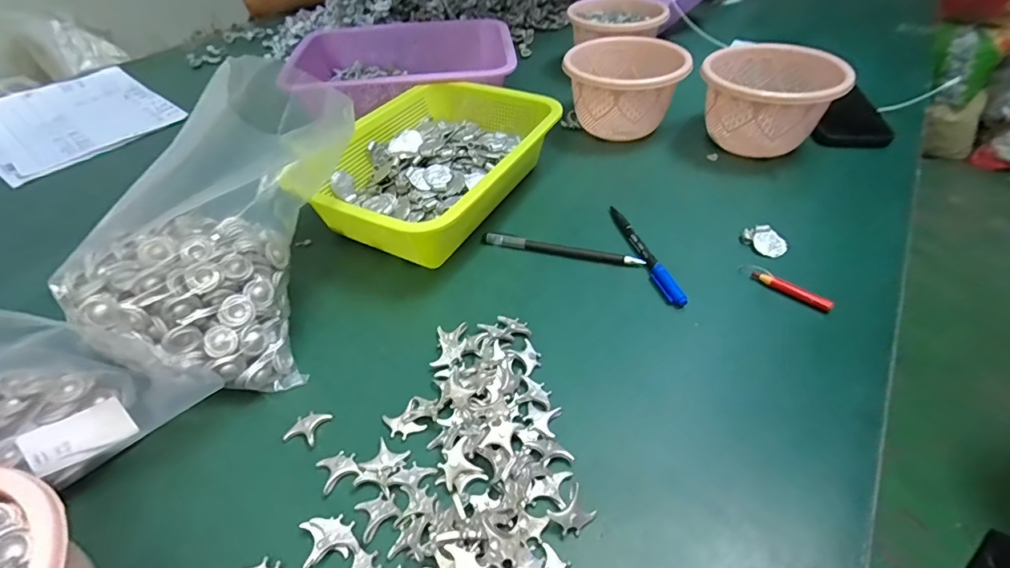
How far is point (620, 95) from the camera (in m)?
0.527
